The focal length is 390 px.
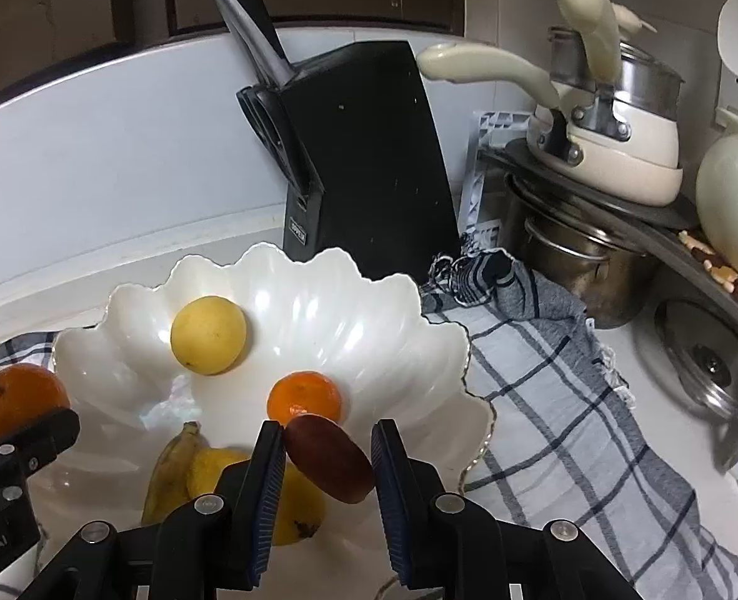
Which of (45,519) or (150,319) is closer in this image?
(45,519)

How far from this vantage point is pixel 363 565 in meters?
0.151

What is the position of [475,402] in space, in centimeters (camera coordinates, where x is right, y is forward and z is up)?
(5.8, 19.5, -5.3)

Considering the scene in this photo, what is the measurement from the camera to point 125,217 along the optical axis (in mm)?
331

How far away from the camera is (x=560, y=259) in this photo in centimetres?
32.6

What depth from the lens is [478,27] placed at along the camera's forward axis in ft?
1.311

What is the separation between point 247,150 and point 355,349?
22.8 centimetres

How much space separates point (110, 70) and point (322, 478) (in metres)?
0.367

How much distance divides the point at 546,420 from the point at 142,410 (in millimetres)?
302

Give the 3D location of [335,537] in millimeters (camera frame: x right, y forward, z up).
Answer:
(-15, 177, -126)

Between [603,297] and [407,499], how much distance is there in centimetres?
33.5

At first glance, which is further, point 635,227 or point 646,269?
point 646,269

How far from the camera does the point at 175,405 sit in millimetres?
251

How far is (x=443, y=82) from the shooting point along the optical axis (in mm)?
367

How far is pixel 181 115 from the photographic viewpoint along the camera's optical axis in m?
0.302

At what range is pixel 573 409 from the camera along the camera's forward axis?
0.855 ft

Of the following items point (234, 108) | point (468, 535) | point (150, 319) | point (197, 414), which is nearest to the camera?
point (468, 535)

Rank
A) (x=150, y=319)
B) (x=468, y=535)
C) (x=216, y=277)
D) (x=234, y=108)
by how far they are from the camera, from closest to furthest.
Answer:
(x=468, y=535) < (x=150, y=319) < (x=216, y=277) < (x=234, y=108)

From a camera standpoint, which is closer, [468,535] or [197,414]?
[468,535]

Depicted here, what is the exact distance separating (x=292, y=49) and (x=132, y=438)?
365mm

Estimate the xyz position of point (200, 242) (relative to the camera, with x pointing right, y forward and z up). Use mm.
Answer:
(-173, 371, 63)

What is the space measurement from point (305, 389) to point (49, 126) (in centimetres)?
33.9

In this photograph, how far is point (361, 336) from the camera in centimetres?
28.2
